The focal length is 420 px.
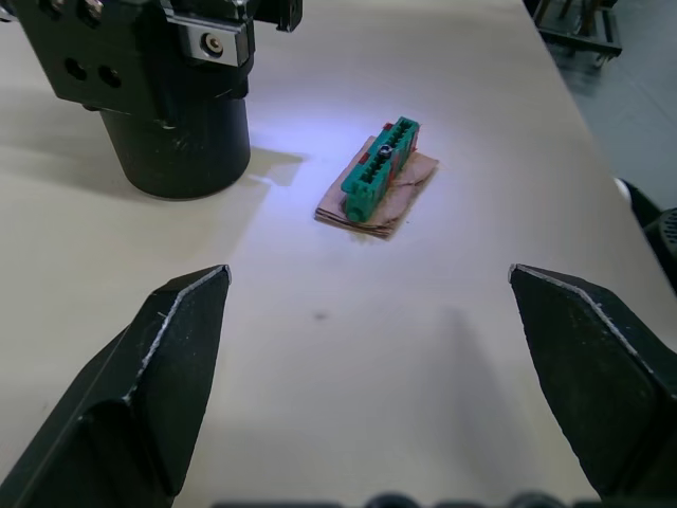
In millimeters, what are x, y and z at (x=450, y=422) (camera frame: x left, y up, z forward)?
(-29, -44, 106)

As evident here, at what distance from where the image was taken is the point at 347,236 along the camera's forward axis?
0.473 feet

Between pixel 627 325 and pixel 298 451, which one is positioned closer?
pixel 627 325

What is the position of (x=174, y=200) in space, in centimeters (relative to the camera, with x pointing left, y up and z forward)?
(5.9, 1.9, 14.9)

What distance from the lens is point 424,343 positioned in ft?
0.394

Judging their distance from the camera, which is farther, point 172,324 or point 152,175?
point 152,175

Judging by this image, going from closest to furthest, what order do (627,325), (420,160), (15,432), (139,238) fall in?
(627,325) → (15,432) → (139,238) → (420,160)

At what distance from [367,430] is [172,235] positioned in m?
0.088

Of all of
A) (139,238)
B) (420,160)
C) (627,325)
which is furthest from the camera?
(420,160)

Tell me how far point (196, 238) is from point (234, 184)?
2.8 centimetres

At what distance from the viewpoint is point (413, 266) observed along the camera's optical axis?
13.8cm

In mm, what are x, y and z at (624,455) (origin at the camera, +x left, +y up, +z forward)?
(-44, -32, 64)

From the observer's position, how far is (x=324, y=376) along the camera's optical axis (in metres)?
0.111

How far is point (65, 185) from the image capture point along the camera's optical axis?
0.491 feet

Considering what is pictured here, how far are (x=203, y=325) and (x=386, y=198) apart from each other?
0.289 ft

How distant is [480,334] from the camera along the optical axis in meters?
0.123

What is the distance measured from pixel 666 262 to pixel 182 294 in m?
0.163

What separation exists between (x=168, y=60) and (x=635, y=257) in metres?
0.164

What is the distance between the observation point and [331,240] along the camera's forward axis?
0.143 m

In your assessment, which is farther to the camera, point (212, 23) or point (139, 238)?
point (139, 238)

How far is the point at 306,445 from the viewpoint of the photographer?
100mm

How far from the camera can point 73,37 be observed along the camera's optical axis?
0.101 meters
